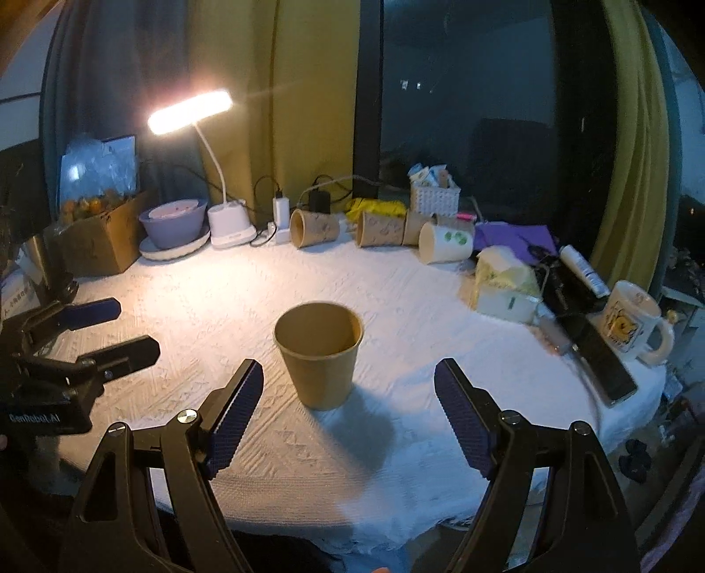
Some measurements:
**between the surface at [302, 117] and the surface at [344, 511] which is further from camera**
The surface at [302, 117].

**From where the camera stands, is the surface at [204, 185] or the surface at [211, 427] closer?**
The surface at [211, 427].

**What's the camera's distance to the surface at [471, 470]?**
166 millimetres.

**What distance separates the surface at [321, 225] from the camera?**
509 millimetres.

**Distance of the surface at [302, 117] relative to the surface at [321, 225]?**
243 millimetres.

